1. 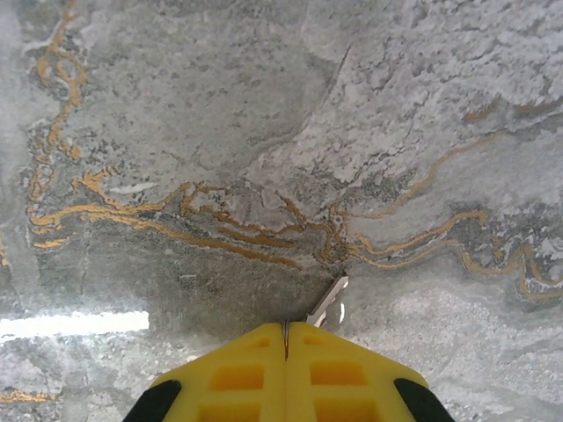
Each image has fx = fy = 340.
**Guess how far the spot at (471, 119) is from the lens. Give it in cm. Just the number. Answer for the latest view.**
8.7

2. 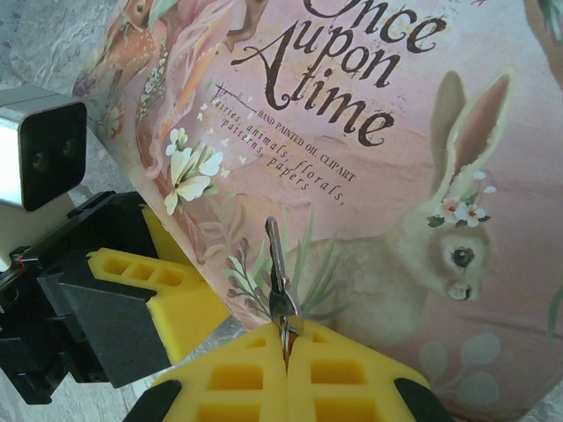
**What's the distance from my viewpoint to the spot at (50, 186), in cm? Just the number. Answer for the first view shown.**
7.9

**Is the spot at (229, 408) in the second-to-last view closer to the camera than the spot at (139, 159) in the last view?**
yes

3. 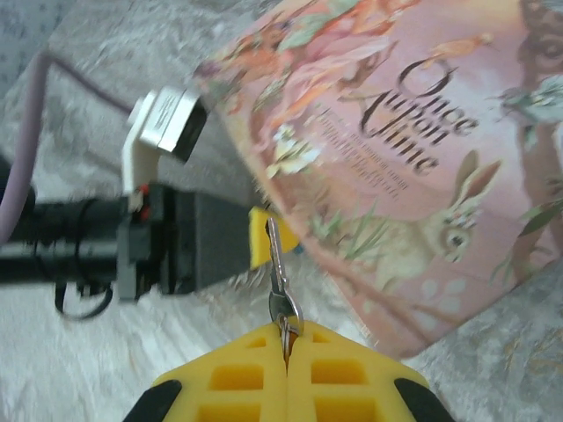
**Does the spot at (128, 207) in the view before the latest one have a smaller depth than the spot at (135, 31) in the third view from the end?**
no

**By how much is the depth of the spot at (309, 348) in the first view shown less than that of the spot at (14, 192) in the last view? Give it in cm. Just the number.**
9.2

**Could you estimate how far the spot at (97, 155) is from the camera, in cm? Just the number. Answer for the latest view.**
41.1

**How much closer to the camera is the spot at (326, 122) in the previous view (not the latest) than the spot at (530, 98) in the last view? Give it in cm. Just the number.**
6.0

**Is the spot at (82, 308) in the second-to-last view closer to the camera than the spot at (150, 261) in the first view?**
no

